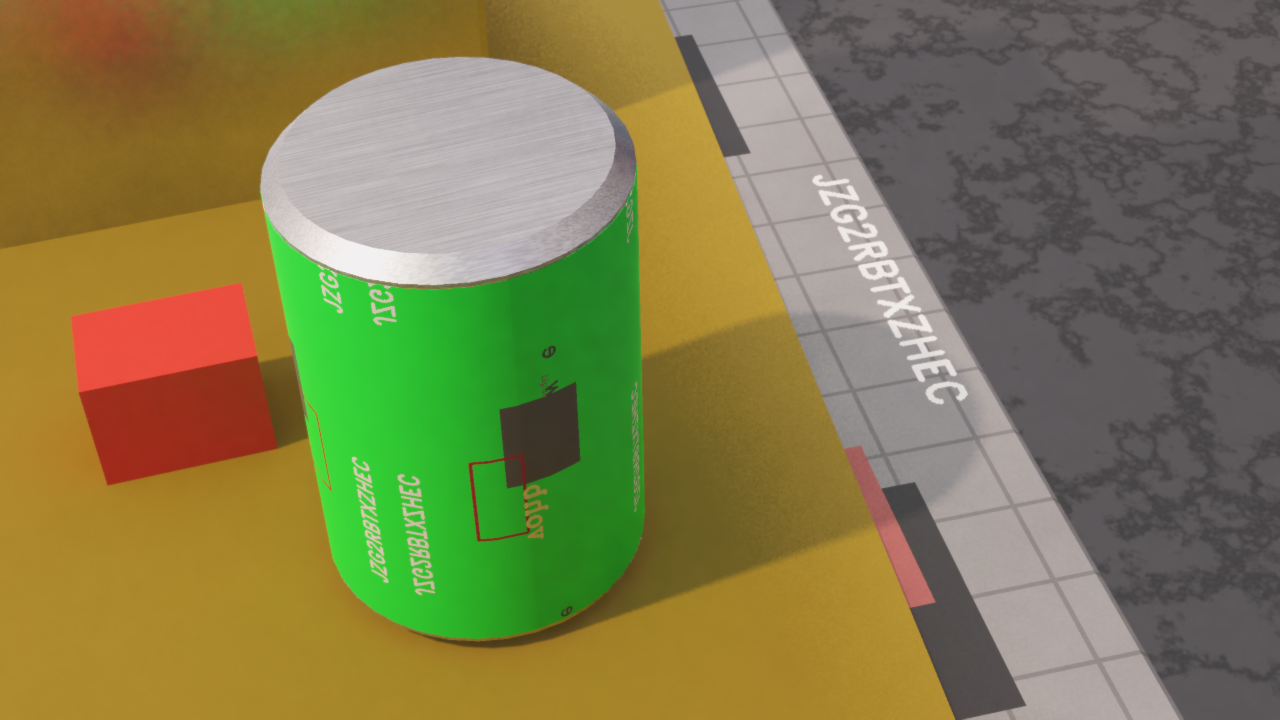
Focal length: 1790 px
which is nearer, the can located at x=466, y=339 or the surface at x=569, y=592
can located at x=466, y=339

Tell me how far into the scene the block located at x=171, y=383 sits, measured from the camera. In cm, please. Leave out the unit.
42.3

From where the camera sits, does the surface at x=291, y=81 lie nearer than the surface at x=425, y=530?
no

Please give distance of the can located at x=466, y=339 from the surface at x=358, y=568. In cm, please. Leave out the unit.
8.2

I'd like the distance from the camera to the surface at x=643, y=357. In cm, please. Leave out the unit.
46.9

